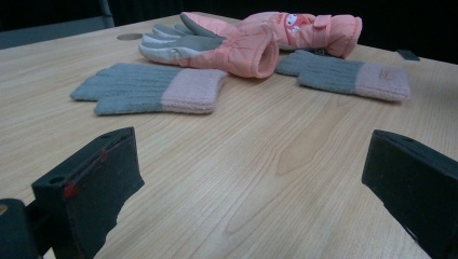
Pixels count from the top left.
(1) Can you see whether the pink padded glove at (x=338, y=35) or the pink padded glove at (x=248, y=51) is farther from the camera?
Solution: the pink padded glove at (x=338, y=35)
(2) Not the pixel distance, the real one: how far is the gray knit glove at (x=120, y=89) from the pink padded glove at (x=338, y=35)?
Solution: ~30.5cm
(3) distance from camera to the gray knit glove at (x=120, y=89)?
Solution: ~25.3cm
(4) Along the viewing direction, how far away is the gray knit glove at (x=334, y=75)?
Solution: ~28.2cm
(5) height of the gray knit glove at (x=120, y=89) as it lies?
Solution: ~1.6cm
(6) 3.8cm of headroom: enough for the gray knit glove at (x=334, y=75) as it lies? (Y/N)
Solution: Y
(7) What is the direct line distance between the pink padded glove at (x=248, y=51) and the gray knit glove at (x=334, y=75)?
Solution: ~10.7cm
